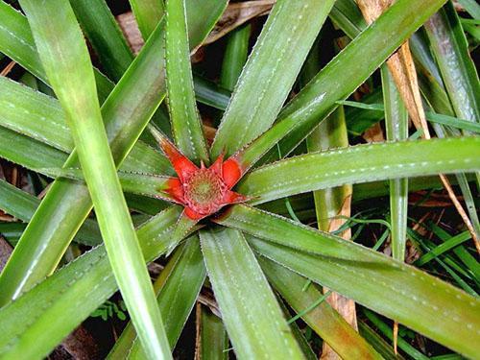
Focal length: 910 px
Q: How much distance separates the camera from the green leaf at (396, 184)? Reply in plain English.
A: The camera sees the green leaf at (396, 184) at a depth of 114.3 centimetres.
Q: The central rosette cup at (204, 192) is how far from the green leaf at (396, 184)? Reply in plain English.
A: A straight line from the green leaf at (396, 184) to the central rosette cup at (204, 192) would be 26.4 centimetres long.
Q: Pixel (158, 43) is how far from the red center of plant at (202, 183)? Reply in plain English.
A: The distance from the red center of plant at (202, 183) to pixel (158, 43) is 18.3 centimetres.
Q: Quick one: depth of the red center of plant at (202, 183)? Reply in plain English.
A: The red center of plant at (202, 183) sits 103.4 centimetres from the camera.
